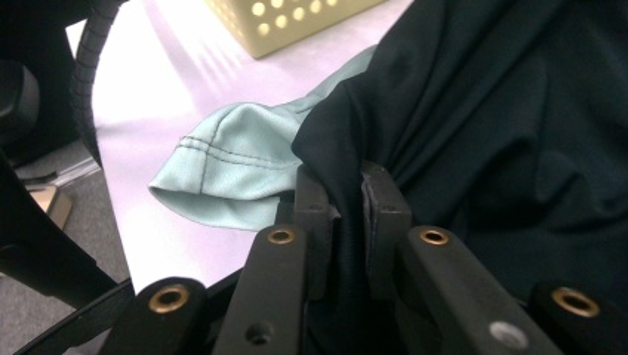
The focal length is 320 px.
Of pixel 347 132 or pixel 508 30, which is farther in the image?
pixel 508 30

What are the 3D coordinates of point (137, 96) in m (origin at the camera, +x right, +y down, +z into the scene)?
(-0.136, -0.062, 0.247)

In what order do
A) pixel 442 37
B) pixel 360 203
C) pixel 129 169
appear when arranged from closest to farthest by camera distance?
1. pixel 360 203
2. pixel 442 37
3. pixel 129 169

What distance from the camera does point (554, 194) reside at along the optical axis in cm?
11.8

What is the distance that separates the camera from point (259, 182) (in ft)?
0.414

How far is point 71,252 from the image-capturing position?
356mm

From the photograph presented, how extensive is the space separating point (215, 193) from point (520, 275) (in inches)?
4.26

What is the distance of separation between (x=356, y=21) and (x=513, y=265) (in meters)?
0.225

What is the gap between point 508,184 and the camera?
0.401 ft

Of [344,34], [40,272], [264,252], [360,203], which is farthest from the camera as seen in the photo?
[40,272]

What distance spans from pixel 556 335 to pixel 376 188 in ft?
0.156

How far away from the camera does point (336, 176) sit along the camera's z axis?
9.1 cm

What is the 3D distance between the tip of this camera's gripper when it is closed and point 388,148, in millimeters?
26

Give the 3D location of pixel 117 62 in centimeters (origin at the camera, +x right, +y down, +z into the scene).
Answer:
(-16.9, -9.9, 27.6)

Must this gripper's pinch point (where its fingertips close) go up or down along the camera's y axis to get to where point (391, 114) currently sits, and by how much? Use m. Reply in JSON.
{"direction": "up", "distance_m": 0.029}

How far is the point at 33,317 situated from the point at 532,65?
1174mm

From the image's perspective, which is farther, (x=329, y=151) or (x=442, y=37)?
(x=442, y=37)

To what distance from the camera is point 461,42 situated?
0.125 m

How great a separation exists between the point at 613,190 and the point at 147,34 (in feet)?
1.135

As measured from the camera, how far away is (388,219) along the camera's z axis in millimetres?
77

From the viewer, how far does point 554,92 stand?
14.4 centimetres

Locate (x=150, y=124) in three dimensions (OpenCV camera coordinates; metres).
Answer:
(-0.116, -0.037, 0.228)

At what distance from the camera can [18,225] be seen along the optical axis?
295 millimetres

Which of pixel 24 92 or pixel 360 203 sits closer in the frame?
pixel 360 203

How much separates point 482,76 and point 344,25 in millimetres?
158

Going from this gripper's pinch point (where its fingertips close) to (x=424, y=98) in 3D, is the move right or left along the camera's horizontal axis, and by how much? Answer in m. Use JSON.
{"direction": "right", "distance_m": 0.033}

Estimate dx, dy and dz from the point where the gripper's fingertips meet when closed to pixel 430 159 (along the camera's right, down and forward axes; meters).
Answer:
(0.036, -0.014, 0.012)
